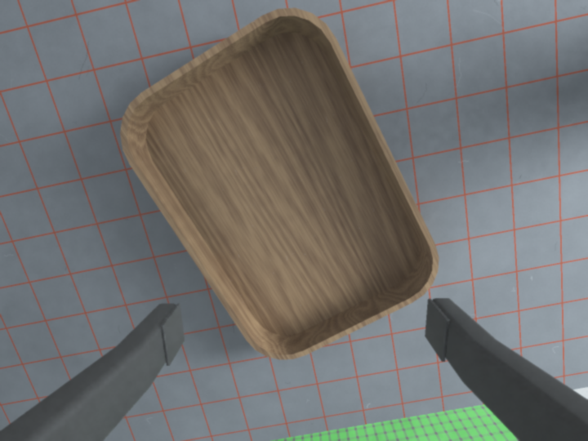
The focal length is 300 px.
1. Tell me the distance from the camera to the surface at [414, 229]. (in cm)
20.8 centimetres.
2. Let me know the depth of the tray near [282, 185]. (in cm)
20.9 centimetres.
3. Is it the surface at [206, 355] or the surface at [401, 183] that's farther from the camera?
The surface at [206, 355].
4. I'd like to know how much farther the surface at [341, 315] is than the surface at [421, 60] from where the camera is. (in cm)
3.0 centimetres.
5. For the surface at [153, 57] and the surface at [235, 355], whose distance to the camera is larger?
The surface at [235, 355].
6. Calculate the distance from the tray near [282, 185] to the surface at [421, 60]. (in cm)
12.2 centimetres.
